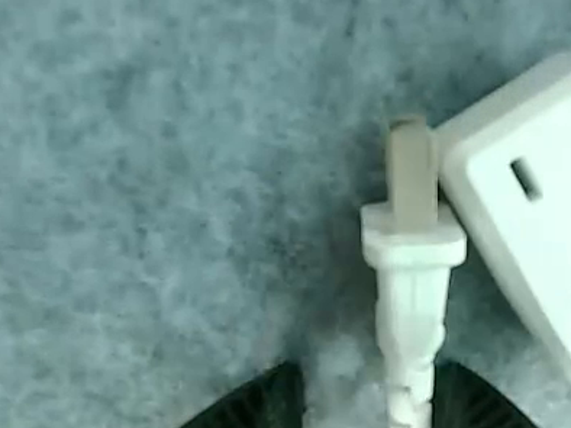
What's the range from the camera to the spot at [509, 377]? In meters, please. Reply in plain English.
Along the camera's viewing axis, the spot at [509, 377] is 0.111m out.

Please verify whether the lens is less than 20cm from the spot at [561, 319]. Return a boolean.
True

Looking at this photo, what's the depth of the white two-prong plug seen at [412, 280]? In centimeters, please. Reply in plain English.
The depth of the white two-prong plug seen at [412, 280] is 9.1cm.

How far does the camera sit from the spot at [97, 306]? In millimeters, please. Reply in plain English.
Seen from the camera, the spot at [97, 306] lies at a depth of 108mm.

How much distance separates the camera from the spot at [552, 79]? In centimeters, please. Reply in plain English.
The spot at [552, 79] is at a depth of 9.1cm.

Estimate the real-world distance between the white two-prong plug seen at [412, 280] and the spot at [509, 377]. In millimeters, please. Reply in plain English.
A string stretched from the white two-prong plug seen at [412, 280] to the spot at [509, 377] would measure 35mm.

